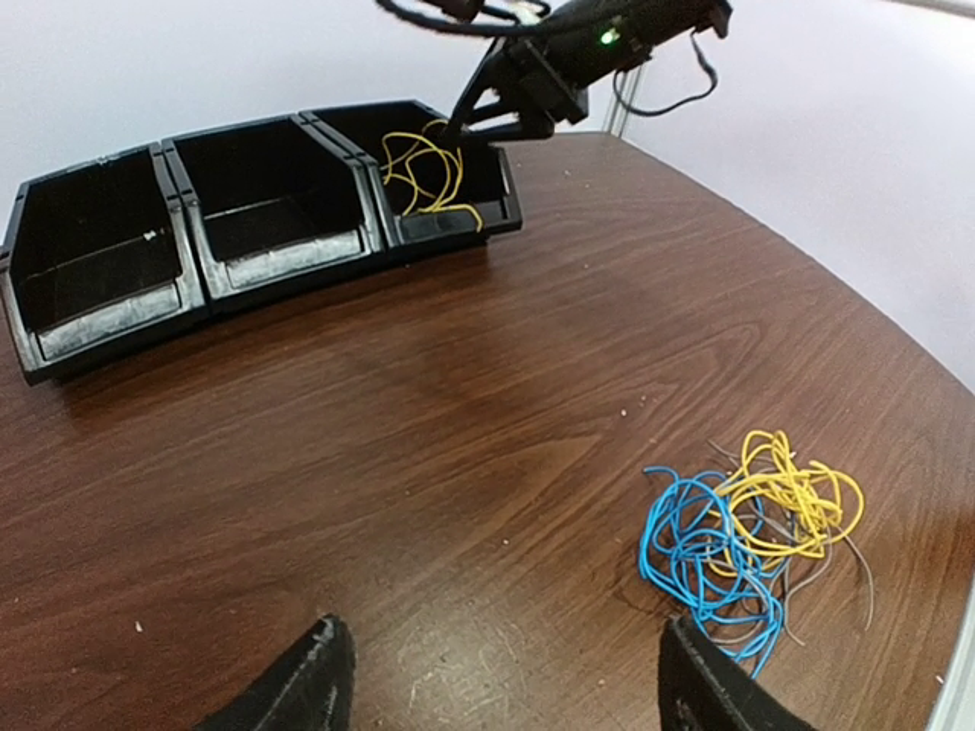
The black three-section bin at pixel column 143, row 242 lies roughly 41.6 centimetres from the fingertips.
